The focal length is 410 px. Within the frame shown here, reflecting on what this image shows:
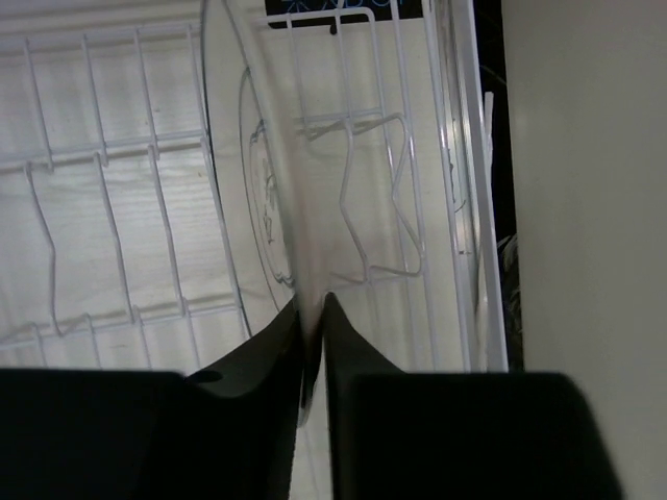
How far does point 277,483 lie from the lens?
0.282ft

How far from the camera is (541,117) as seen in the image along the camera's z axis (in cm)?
27.3

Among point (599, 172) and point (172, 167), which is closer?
point (599, 172)

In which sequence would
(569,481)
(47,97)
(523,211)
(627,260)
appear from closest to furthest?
(569,481), (627,260), (47,97), (523,211)

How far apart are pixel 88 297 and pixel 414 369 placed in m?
0.236

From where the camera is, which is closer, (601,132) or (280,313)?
(280,313)

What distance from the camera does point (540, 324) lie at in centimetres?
30.7

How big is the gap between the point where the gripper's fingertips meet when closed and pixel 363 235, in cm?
14.6

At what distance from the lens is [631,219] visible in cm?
21.6

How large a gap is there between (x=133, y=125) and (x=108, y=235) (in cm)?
7.4

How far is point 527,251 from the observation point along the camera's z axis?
30.6 cm

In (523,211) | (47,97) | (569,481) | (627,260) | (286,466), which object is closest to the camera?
(569,481)

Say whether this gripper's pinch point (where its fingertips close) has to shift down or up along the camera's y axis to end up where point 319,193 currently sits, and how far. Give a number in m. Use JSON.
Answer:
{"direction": "up", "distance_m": 0.060}

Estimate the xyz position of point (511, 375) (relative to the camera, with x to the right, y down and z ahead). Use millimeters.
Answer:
(15, 10, 34)

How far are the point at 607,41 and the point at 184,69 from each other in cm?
24.6

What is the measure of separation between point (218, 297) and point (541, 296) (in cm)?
23.4

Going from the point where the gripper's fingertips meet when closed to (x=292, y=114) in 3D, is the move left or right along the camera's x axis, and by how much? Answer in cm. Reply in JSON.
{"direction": "left", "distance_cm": 2.1}

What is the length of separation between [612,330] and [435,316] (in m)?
0.110

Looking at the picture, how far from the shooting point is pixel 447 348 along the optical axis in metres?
0.308

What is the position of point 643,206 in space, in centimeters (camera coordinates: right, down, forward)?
(15.9, -2.5, 20.8)

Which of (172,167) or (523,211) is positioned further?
(523,211)

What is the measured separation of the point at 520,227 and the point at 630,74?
0.126 m

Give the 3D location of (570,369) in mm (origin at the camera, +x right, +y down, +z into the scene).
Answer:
(165, 79, 282)

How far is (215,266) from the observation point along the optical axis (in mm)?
279

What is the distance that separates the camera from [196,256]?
27.7 centimetres

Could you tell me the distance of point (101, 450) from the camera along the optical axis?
30 mm

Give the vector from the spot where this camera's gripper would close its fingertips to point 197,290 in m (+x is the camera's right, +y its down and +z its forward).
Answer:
(-0.087, 0.007, 0.130)
